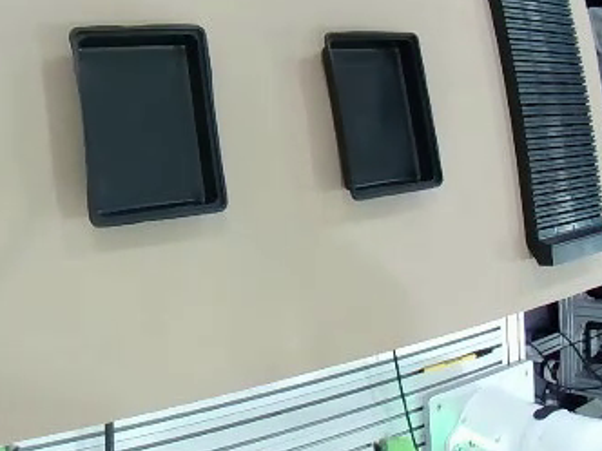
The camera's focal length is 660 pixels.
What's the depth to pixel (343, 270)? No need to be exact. Around 74 centimetres
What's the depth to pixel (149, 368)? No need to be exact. Around 63 centimetres
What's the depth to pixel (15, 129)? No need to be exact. Around 56 centimetres
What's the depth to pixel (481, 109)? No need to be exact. Around 87 centimetres
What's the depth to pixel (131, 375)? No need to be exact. Around 62 centimetres
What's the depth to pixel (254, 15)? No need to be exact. Around 70 centimetres
